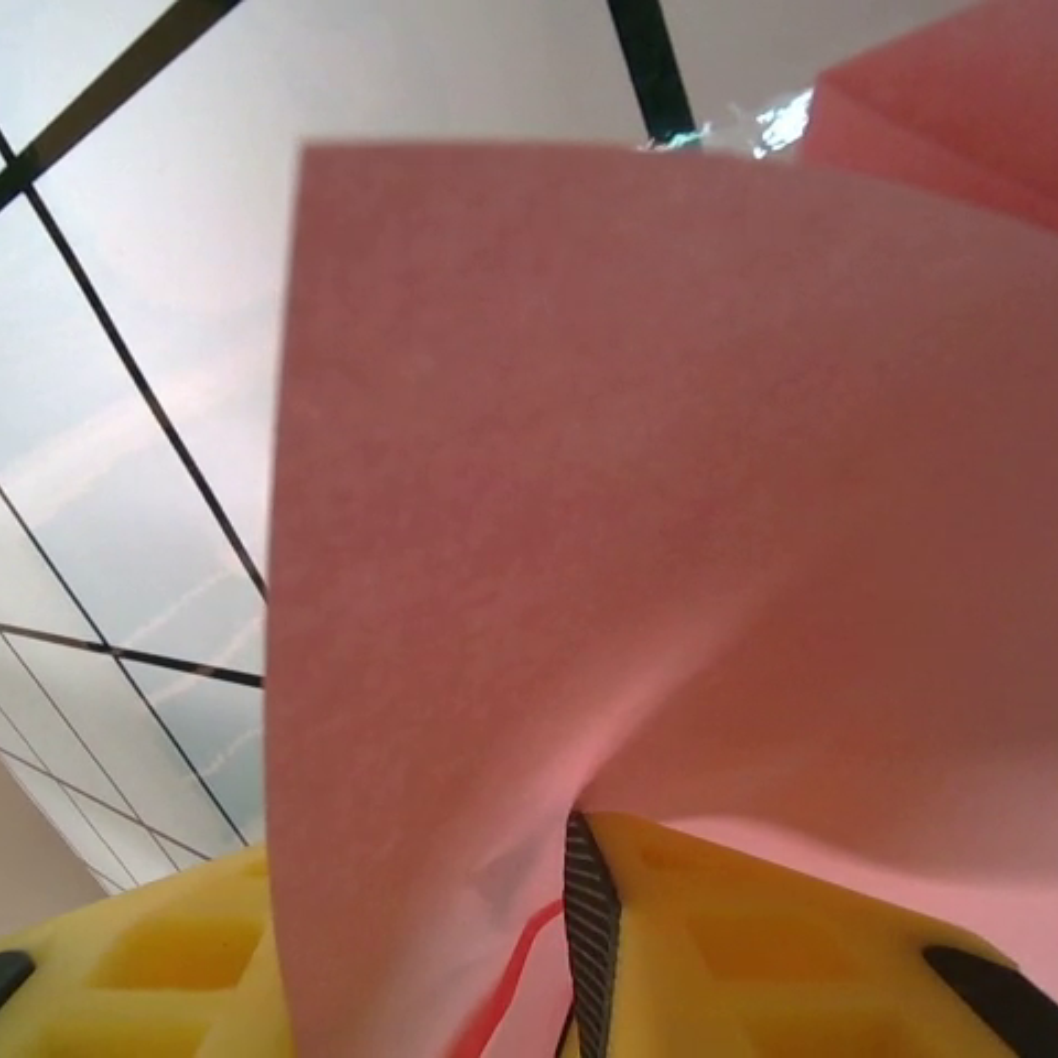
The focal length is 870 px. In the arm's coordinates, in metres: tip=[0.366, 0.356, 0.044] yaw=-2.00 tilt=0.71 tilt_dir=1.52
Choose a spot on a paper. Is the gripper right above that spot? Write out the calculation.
Paper: at (717, 508)
Going straight down, the gripper lands at: (610, 692)
Gap right in the image ≈ 0.014 m
Gap up in the image ≈ 0.047 m
Image right, in the arm's axes = (cos(yaw), sin(yaw)) = (cos(-2.00), sin(-2.00)) = (-0.416, -0.909)
Image up, in the arm's axes = (-sin(yaw), cos(yaw)) = (0.909, -0.416)
Move = gap right × image right + gap up × image up = 0.014 × (-0.416, -0.909) + 0.047 × (0.909, -0.416) = (0.037, -0.032) m
Target = tip + move = (0.366, 0.356) + (0.037, -0.032) = (0.403, 0.324) m
Length of the move = √(0.037² + (-0.032)²) = 0.049 m
Lined up (within 0.02 m)? 0.049 ≥ 0.02, so no
